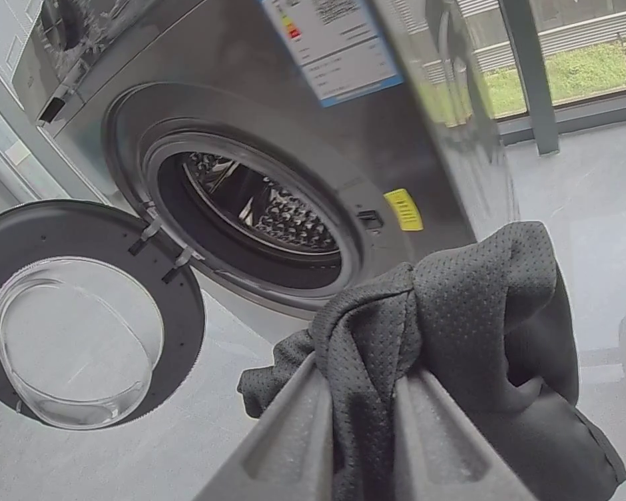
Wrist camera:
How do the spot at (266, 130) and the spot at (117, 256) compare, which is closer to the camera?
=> The spot at (266, 130)
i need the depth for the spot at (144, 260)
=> About 55.8 cm
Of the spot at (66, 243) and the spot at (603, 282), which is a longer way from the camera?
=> The spot at (603, 282)
